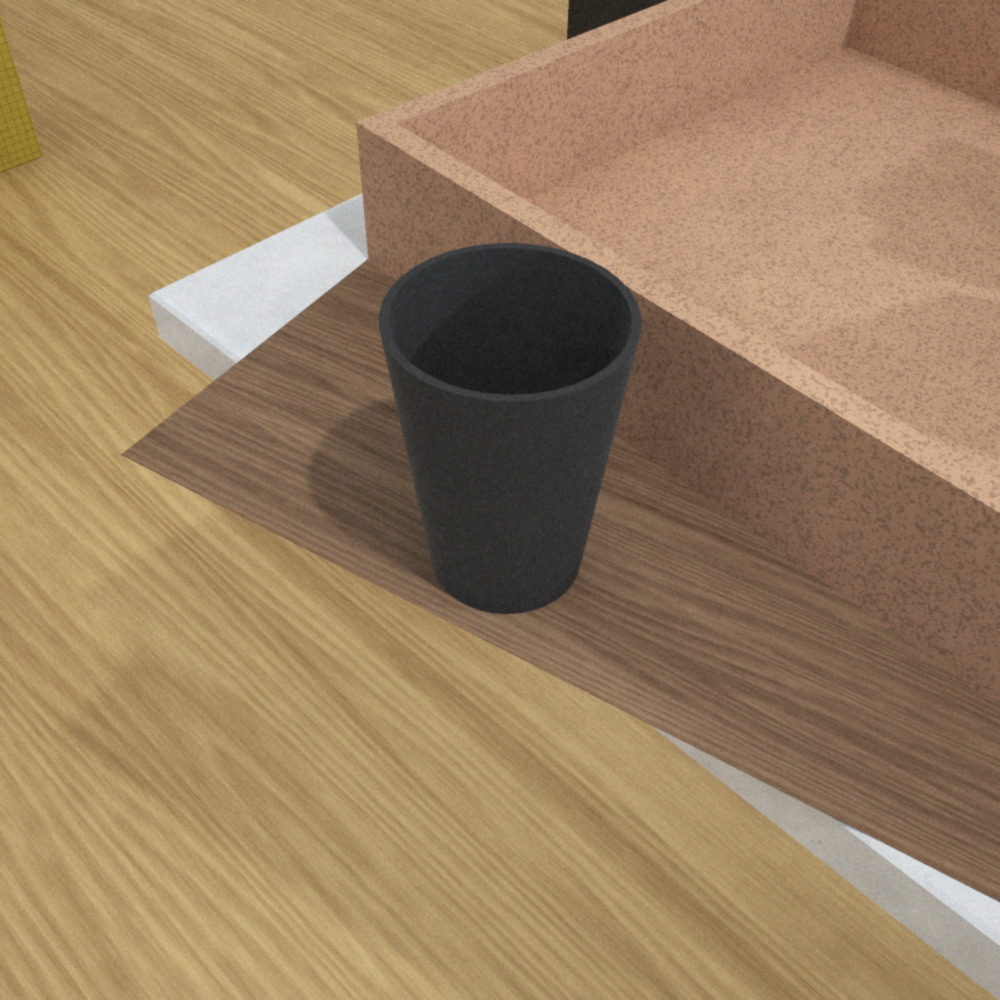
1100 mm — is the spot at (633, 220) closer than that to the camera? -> yes
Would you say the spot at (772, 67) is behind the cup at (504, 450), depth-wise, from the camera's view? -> yes
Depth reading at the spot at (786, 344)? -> about 526 mm
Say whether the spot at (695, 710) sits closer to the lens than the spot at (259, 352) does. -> yes
